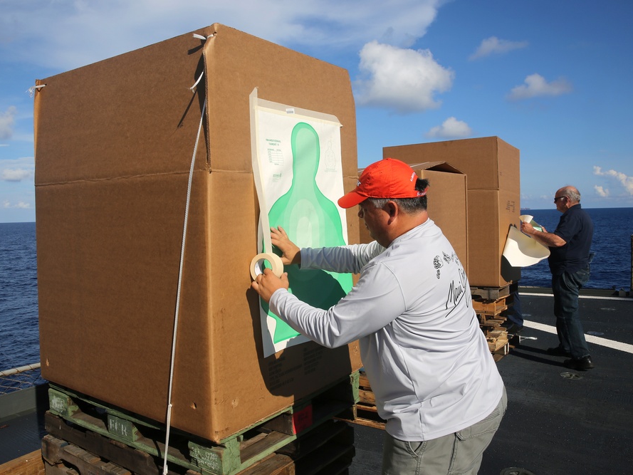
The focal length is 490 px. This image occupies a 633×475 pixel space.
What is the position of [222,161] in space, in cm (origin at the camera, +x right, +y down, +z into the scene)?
(-38, -30, 197)

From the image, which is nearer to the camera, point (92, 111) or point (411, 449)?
point (411, 449)

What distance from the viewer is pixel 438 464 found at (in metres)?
2.05

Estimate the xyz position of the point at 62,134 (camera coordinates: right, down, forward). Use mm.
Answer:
(-1310, -532, 2562)

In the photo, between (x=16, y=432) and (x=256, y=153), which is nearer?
(x=256, y=153)

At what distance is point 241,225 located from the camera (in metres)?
2.07

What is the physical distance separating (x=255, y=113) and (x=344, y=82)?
0.84m

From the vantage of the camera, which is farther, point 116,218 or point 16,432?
point 16,432

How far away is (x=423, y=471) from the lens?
2029 millimetres

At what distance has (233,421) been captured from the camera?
2.06 meters

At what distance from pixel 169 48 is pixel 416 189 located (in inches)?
47.9

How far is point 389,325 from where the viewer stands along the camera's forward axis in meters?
2.04

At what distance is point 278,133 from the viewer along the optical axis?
223 centimetres

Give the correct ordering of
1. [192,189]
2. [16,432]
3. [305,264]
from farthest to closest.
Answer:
[16,432] > [305,264] > [192,189]

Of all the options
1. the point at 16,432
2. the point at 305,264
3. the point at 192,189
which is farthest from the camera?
the point at 16,432

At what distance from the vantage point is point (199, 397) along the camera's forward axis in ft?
6.56

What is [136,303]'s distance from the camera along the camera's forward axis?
2.21 meters

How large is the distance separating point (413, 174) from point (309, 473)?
1.63 metres

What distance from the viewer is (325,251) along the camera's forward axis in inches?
96.4

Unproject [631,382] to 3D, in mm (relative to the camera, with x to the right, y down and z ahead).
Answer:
(3462, 1598, 5343)

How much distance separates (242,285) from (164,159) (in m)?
0.62

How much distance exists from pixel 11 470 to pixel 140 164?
1.79m

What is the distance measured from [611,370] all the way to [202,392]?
5534 millimetres
